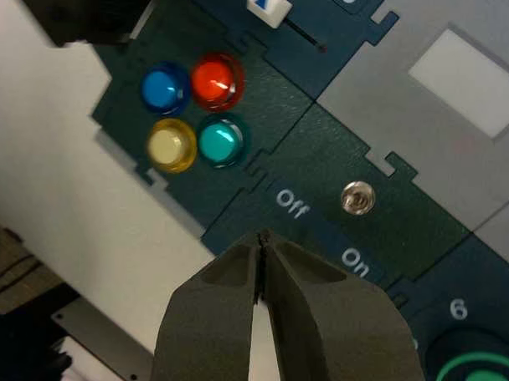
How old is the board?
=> Can't tell from the photo.
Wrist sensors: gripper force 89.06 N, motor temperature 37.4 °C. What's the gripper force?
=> The gripper force is 89.06 N.
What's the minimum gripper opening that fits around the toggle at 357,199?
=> 0.017 m
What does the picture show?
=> A gripper is over a dark panel with four round coloured buttons, a small metal switch and white labels, on a pale surface.
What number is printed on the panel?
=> A white 6.
